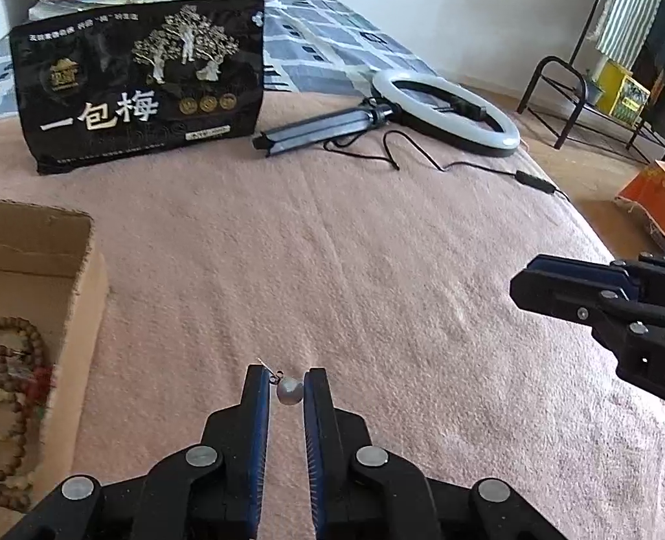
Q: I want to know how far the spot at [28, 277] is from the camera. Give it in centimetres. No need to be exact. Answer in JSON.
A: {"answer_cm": 22}
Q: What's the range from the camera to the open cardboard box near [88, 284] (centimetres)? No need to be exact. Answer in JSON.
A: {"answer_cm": 18}
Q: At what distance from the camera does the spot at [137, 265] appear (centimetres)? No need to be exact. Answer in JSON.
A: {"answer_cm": 26}
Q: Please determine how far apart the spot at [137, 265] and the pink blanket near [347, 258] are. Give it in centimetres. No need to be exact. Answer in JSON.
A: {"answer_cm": 16}
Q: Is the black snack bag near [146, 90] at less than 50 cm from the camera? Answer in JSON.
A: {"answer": true}
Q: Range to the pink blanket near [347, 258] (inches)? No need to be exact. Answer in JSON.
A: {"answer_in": 13}
